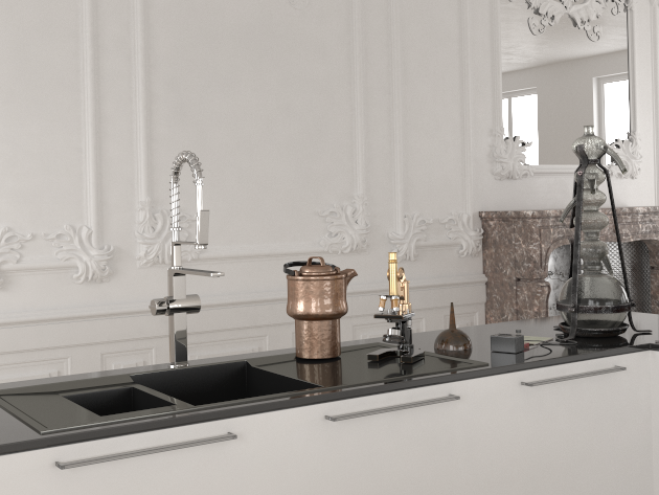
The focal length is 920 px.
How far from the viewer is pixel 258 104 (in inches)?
210

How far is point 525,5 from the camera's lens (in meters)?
6.48

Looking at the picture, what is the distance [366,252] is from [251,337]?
0.94 metres

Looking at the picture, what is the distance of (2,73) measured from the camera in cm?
452

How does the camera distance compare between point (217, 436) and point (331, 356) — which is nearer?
point (217, 436)

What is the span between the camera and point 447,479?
231 centimetres

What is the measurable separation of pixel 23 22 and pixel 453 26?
2.85 metres

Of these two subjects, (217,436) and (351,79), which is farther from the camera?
(351,79)

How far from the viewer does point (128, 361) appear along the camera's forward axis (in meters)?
4.93

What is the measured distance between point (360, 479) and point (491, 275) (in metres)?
4.22

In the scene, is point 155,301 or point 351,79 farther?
point 351,79

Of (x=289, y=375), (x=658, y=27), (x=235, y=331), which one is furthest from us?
(x=658, y=27)

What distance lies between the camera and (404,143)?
592 cm

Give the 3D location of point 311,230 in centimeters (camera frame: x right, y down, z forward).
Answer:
(-11, -10, 554)

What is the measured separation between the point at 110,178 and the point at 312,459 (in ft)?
10.1

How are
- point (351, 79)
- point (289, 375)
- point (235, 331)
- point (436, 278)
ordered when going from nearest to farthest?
1. point (289, 375)
2. point (235, 331)
3. point (351, 79)
4. point (436, 278)

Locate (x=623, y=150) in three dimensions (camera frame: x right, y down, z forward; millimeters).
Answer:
(2242, -743, 7053)

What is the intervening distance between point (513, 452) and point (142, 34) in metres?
3.32

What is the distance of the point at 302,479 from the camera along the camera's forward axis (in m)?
2.08

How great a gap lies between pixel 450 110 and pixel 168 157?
2048mm

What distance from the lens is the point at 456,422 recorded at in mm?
2324

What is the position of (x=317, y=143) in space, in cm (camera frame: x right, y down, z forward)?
(-7, -63, 555)

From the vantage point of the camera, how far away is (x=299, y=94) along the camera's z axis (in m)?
5.47
